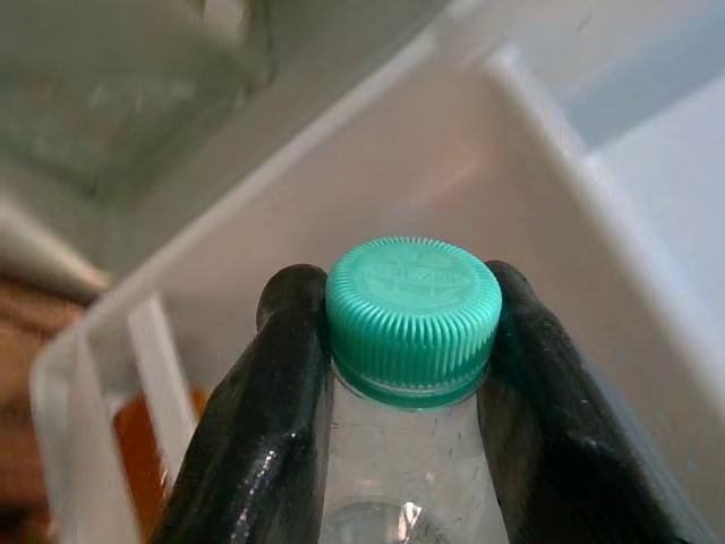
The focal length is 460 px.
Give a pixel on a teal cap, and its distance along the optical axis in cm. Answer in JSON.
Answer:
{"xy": [414, 299], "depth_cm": 7.4}

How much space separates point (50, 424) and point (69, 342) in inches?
1.97

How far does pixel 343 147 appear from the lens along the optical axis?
0.207 m

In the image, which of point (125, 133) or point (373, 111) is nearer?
point (373, 111)

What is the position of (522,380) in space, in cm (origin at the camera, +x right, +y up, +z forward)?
(2.3, -1.6, 6.5)

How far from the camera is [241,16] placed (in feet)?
1.129

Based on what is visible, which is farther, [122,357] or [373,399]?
[122,357]

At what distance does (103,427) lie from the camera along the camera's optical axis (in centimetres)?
27.0

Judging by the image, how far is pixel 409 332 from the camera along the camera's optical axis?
6.8cm

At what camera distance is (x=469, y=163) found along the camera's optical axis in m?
0.209

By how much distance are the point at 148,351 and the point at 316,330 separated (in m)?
0.223

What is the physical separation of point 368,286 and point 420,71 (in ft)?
0.446

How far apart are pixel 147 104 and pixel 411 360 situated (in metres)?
0.400

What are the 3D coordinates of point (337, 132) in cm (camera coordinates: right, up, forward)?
(-1.2, 6.0, 20.1)

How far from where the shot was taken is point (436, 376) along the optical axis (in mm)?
71

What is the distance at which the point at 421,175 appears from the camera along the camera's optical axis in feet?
0.727

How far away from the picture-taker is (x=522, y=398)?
6.4cm

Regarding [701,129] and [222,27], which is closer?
[701,129]
